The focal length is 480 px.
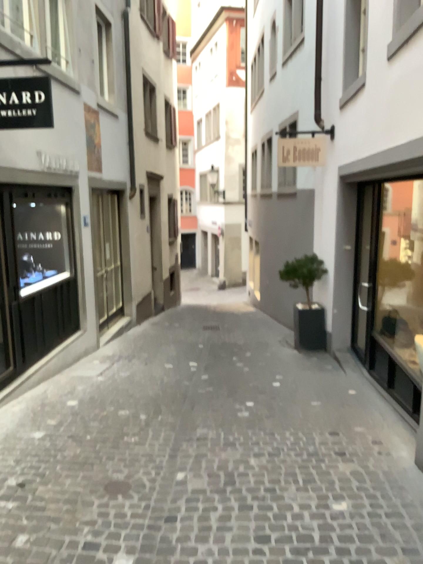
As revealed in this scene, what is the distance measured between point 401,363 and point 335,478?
5.65 ft

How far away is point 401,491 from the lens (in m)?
2.99

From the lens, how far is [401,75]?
3.67 meters

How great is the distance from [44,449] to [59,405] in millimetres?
1048

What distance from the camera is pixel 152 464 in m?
3.45

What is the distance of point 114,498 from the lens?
298 cm

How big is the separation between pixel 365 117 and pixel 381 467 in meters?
2.98

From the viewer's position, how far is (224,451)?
3676 mm

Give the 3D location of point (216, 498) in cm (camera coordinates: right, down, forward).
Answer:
(2, 136, 297)

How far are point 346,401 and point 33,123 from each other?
151 inches

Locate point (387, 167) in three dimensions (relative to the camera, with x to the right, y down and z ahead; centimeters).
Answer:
(156, -100, 422)

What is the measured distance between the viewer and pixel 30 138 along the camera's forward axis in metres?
3.88

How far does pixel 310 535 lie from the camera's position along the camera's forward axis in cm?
256

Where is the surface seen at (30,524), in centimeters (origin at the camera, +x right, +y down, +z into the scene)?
(-101, 136, 266)

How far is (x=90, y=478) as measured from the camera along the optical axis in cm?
323

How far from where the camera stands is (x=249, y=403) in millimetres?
4824
